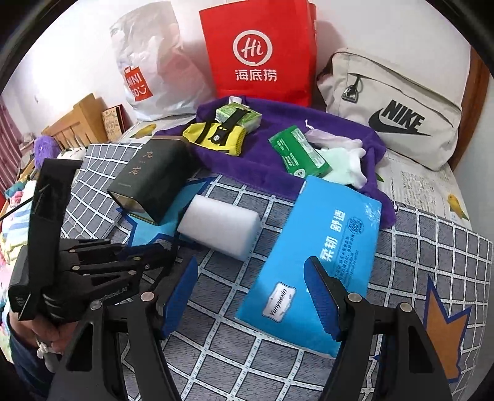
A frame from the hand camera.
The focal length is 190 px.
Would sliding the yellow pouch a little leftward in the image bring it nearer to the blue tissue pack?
no
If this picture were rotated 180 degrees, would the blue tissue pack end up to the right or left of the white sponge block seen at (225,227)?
left
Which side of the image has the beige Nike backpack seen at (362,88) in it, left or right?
right
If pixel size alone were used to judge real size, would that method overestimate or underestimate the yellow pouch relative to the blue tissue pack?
underestimate
